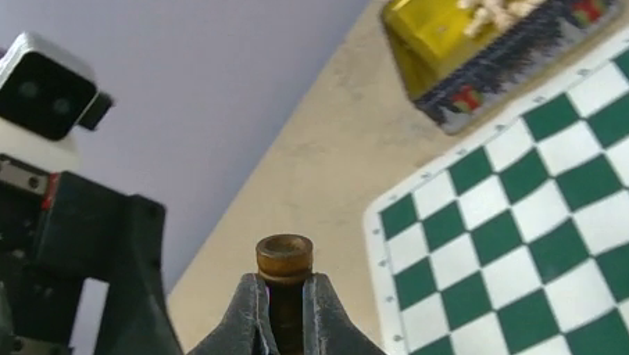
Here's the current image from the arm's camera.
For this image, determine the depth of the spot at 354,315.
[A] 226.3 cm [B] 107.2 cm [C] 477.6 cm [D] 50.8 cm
[D]
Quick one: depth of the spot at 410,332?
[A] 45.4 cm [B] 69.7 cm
[A]
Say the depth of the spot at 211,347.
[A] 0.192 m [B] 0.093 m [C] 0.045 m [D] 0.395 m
[B]
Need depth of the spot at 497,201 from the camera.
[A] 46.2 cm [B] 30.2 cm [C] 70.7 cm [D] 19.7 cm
[A]
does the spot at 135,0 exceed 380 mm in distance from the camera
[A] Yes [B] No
[A]
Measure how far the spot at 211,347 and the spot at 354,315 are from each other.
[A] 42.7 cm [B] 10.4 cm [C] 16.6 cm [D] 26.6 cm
[A]
